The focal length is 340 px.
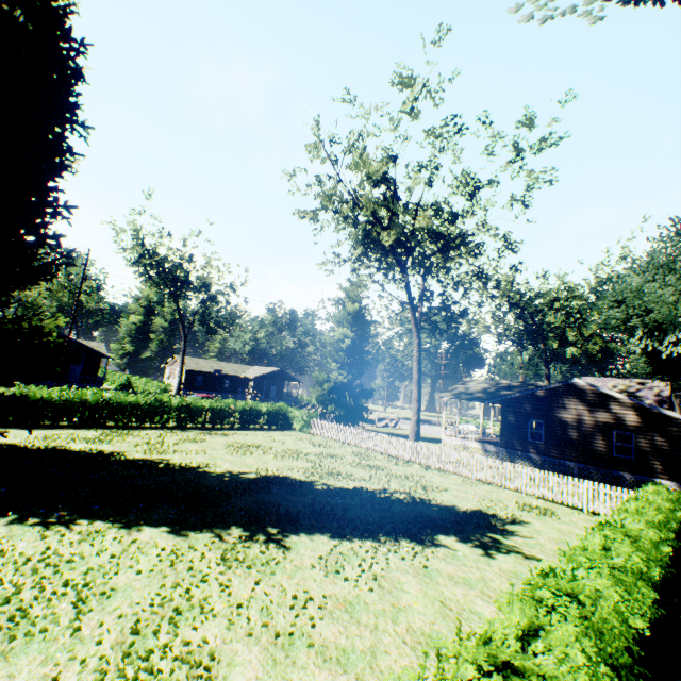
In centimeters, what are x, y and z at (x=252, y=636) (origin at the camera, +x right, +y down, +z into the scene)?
(-140, 473, 543)

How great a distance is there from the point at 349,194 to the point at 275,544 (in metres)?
20.9

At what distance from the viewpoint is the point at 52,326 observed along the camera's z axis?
51.8 feet

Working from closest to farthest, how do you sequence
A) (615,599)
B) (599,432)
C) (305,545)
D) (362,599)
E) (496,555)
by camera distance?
1. (615,599)
2. (362,599)
3. (305,545)
4. (496,555)
5. (599,432)

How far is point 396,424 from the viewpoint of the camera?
44031 mm

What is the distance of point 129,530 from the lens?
27.7 feet

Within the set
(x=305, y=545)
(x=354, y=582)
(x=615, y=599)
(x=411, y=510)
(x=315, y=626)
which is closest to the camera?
(x=615, y=599)

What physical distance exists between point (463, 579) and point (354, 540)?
287cm

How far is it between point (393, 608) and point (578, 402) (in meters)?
23.0

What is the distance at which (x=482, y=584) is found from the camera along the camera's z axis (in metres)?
7.87

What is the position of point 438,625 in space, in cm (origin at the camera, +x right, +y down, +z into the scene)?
(181, 523, 626)

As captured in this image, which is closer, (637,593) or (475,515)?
(637,593)

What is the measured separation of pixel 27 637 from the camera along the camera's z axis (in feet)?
16.1

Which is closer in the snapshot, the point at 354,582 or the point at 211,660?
the point at 211,660

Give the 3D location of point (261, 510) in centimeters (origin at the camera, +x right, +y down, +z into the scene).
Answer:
(-250, 536, 1076)

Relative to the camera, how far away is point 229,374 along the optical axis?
61.0 m

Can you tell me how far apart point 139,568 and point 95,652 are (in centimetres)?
209

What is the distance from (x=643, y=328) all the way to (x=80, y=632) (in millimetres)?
35871

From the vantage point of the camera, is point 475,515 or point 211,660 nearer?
point 211,660

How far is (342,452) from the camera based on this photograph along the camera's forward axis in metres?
22.3

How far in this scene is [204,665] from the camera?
15.4ft

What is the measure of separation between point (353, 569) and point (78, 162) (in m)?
20.1

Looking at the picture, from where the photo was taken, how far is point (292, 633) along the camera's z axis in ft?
18.3
